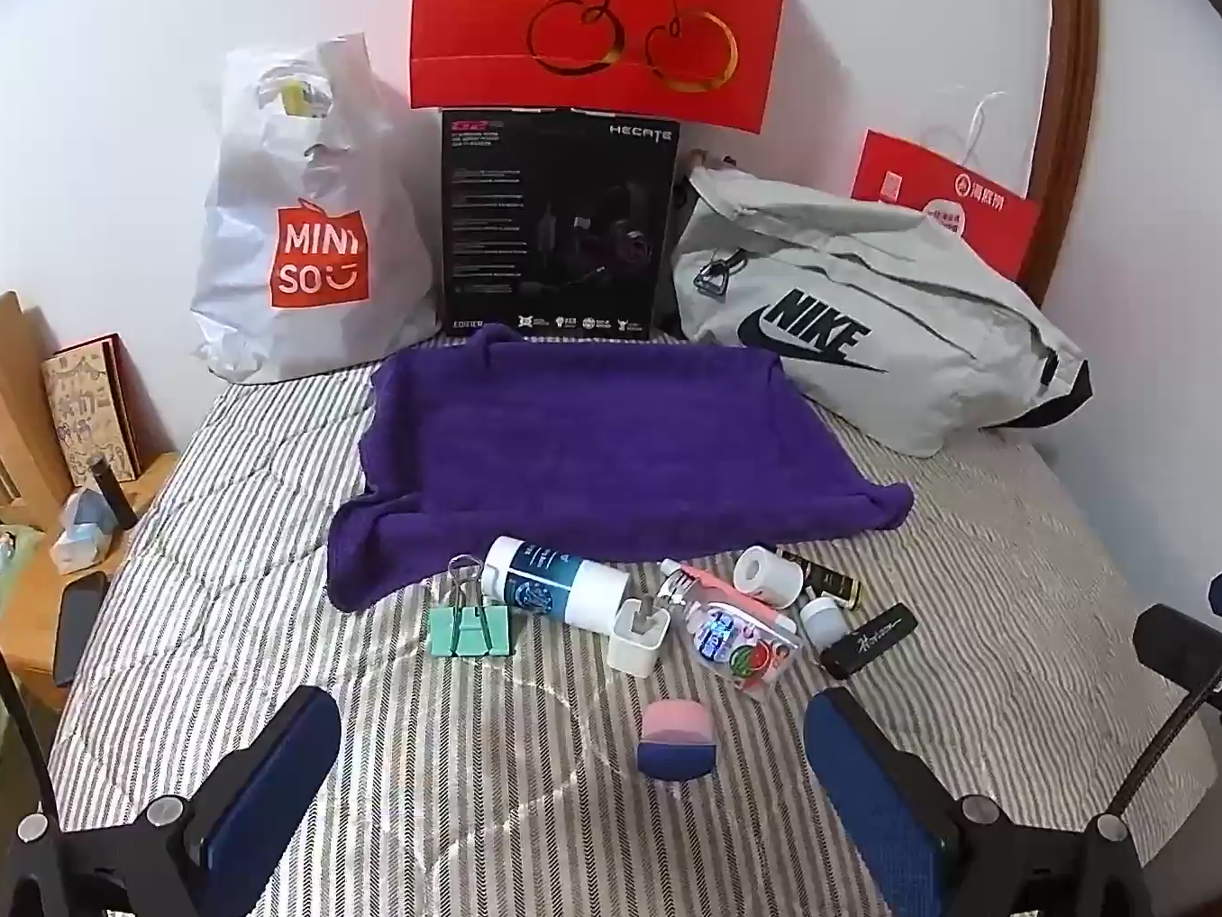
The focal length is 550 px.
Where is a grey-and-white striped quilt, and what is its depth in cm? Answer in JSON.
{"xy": [671, 899], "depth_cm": 20.3}
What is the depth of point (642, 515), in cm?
32.0
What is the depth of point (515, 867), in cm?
21.1
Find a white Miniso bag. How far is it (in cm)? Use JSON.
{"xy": [310, 223], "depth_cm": 35.7}
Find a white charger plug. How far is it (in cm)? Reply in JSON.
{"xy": [642, 633], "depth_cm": 27.3}
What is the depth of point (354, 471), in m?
0.39
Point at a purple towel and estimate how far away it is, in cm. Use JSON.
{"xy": [600, 447], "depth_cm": 41.2}
